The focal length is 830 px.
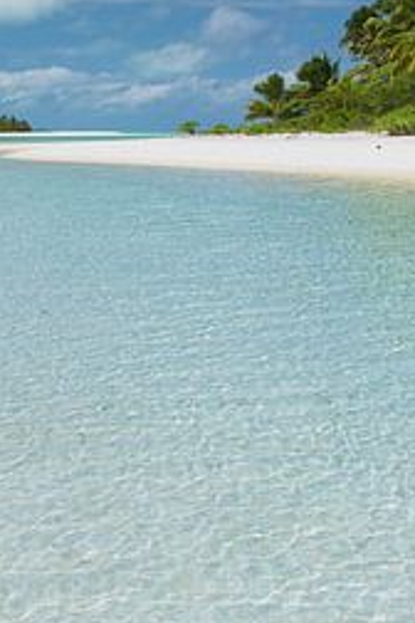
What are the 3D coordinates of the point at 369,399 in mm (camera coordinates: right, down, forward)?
(1019, 542, 5240)

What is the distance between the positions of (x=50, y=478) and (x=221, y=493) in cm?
87

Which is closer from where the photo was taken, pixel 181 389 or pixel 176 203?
pixel 181 389

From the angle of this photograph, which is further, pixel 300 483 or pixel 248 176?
pixel 248 176

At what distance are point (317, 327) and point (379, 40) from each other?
45.4m

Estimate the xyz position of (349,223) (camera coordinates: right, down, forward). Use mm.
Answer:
(2278, -1414, 13167)

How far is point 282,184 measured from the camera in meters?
20.8

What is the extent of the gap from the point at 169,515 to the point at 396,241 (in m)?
8.12

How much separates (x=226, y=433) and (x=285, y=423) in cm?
36

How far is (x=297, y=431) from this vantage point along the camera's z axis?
4762 millimetres

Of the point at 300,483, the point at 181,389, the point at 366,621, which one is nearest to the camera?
the point at 366,621

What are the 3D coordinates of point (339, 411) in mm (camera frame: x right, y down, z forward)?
(798, 592, 5031)

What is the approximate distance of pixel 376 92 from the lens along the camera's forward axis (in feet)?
135

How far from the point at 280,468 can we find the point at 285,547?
0.78 meters

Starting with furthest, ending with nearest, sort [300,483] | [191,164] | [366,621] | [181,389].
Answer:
[191,164]
[181,389]
[300,483]
[366,621]

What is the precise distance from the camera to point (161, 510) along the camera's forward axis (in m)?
3.94

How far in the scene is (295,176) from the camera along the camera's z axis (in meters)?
23.1

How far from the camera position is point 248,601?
3226 millimetres

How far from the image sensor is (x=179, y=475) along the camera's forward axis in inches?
169

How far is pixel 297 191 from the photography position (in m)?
18.7

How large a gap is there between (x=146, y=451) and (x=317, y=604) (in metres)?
1.62

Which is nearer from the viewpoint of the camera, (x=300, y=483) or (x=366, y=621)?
(x=366, y=621)

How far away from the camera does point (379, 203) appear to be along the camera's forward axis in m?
15.8
